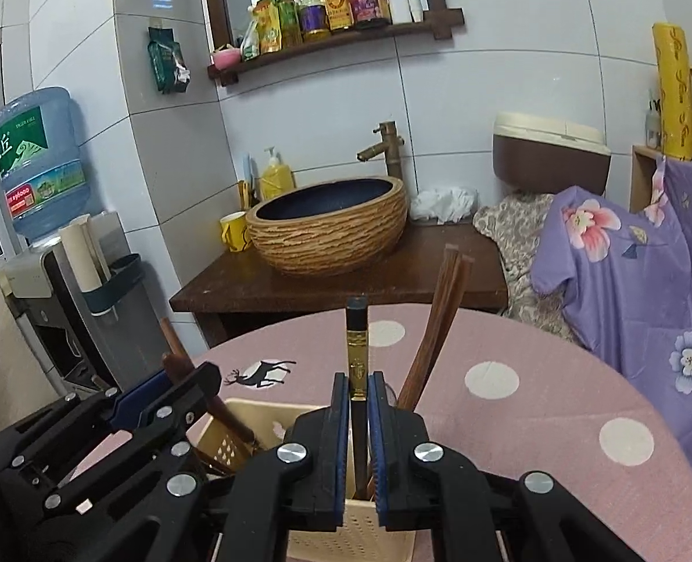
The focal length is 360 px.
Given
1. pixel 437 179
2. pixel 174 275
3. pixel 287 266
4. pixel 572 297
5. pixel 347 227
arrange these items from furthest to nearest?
pixel 437 179 → pixel 174 275 → pixel 287 266 → pixel 347 227 → pixel 572 297

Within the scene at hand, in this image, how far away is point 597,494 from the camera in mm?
229

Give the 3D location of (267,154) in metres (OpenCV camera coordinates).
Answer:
(-0.252, -0.406, 1.074)

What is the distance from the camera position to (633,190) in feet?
2.610

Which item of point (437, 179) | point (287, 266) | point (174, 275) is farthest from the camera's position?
point (437, 179)

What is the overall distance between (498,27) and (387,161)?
0.513 m

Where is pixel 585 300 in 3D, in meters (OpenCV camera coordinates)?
(0.400, 0.030, 0.501)

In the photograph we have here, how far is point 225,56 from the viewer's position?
2.786ft

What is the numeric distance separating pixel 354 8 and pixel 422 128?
1.279 ft

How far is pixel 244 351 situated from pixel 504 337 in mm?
413

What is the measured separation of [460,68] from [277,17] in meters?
0.523

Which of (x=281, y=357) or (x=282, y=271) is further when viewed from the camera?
(x=282, y=271)

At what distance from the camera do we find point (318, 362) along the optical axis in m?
0.517

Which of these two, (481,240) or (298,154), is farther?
(298,154)

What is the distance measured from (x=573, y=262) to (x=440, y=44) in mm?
694

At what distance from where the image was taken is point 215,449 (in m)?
0.222

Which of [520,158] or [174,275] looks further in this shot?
[174,275]

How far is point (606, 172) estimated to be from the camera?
0.653 metres

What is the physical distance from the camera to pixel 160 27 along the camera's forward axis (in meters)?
0.716

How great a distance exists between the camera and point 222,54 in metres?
0.847

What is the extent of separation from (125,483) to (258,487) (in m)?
0.046

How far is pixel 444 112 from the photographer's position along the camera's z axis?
0.888 meters

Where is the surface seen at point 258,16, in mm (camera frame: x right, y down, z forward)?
(-255, -758, 793)
